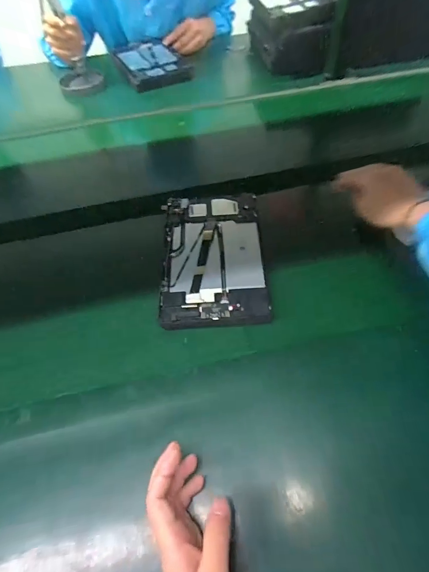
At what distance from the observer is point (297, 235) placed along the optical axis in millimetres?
539

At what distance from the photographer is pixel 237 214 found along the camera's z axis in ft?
1.73

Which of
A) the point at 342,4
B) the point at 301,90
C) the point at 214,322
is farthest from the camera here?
the point at 301,90

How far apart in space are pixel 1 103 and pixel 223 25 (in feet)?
2.40

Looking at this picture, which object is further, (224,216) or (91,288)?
(91,288)

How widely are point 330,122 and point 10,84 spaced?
3.067 feet

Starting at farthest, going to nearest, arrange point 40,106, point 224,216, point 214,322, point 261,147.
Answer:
point 40,106 > point 261,147 > point 224,216 > point 214,322

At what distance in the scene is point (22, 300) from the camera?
2.068ft

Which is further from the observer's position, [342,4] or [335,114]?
[335,114]

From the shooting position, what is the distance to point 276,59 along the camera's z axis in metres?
0.81

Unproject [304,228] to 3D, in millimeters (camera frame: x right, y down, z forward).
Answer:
(149, -95, 532)

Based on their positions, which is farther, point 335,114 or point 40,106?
point 40,106

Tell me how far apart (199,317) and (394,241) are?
306 mm

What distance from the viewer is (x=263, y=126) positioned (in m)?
0.92

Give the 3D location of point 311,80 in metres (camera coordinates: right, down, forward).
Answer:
(0.251, -0.528, 0.838)

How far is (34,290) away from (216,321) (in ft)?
1.42

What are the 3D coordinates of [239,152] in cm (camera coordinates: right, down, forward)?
(7.4, -38.9, 94.7)

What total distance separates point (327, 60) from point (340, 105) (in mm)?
109

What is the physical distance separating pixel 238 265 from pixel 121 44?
2.915ft

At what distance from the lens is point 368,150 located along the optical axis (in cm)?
89.1

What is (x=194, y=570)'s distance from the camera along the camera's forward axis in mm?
237

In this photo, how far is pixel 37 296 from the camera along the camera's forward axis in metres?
0.65

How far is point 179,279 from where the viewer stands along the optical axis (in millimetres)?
461
